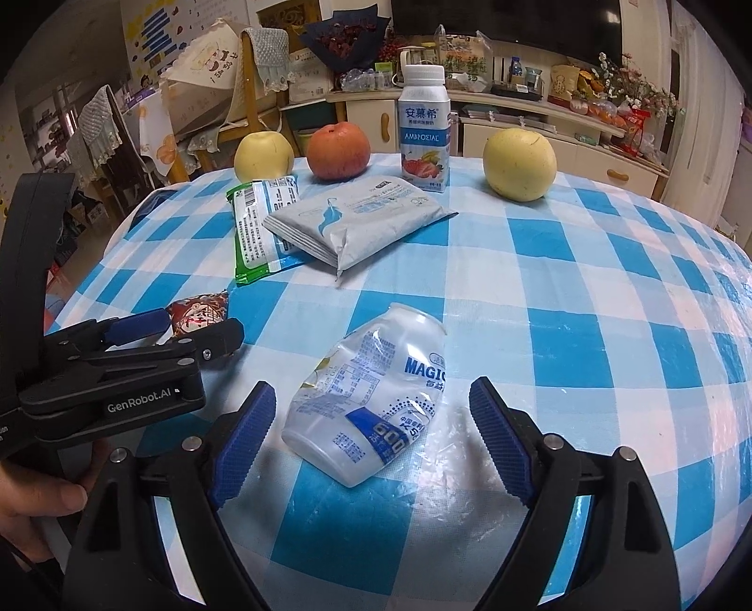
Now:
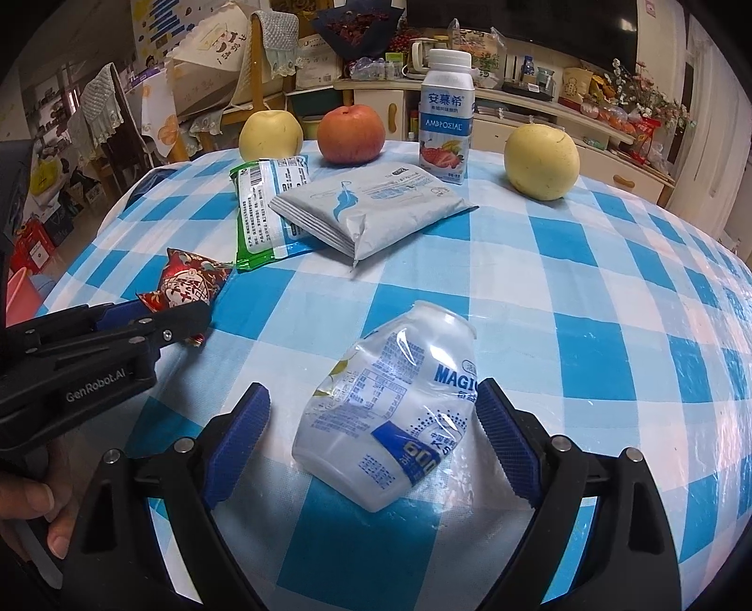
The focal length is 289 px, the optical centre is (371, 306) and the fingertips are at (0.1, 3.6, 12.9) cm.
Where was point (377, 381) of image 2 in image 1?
[355, 373]
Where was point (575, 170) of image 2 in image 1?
[552, 170]
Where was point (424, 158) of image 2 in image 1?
[406, 170]
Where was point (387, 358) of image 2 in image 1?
[363, 354]
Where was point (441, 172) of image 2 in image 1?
[422, 182]
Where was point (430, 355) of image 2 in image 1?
[401, 349]
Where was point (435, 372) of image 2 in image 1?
[405, 364]
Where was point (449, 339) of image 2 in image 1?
[417, 335]
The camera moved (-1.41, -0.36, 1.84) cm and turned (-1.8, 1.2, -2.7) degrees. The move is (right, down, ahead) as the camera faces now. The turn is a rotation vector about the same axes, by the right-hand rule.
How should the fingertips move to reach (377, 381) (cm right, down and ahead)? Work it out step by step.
In image 1: (355, 373)
Lens distortion: small
Corrected for the turn = (355, 373) rotated by (1.8, -1.2, 2.7) degrees = (346, 363)
Disparity in x = 346 - 377 = -31 px
Pixels from centre = 346 - 371 = -25 px
Depth = (focal length × move right - pixels from centre × move ahead) / disparity = (289 × (-1.41) - (-25) × 1.84) / (-31) = (-407.49 - (-46)) / (-31) = -361.49 / (-31) = 11.7 cm
Right of the camera = (x - centre x) × depth / focal length = (377 - 371) × 11.7 / 289 = 0.2 cm
Down from the camera = (y - centre y) × depth / focal length = (381 - 306) × 11.7 / 289 = 3.0 cm
Offset = (right, down, depth) - fingertips = (0.2, 3.0, 11.7) - (0.1, 3.6, 12.9) = (0.1, -0.6, -1.2) cm
Between the fingers? yes
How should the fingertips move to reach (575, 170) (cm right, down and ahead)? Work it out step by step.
In image 1: (552, 170)
Lens distortion: too large to triangulate
Estimated depth ≈ 19.6 cm
Right of the camera ≈ 19.0 cm
Down from the camera ≈ -12.7 cm
Offset = (right, down, depth) - fingertips = (19.0, -12.7, 19.6) - (0.1, 3.6, 12.9) = (18.9, -16.3, 6.7) cm
Between the fingers? no
